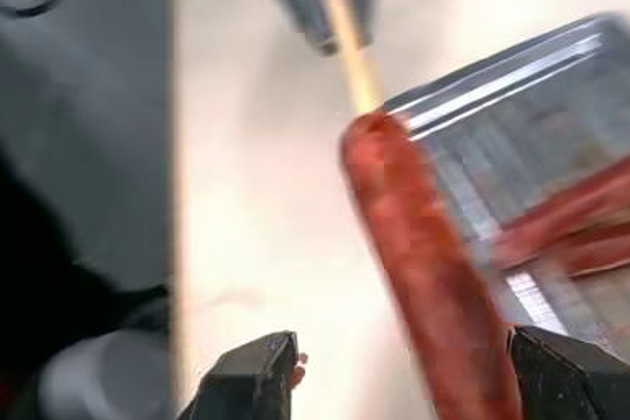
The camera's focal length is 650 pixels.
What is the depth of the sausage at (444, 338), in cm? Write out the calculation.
Real size ~ 1.6 cm
Endpoints: (414, 350), (501, 319)
Size in the image = sqrt((501 - 414)**2 + (350 - 319)**2) = 92 px
Depth = focal length * real size / size in the image = 650 * 1.6 / 92 = 11.3 cm
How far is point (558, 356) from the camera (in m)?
0.081
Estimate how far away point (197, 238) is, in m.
0.310
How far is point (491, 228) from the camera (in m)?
0.265
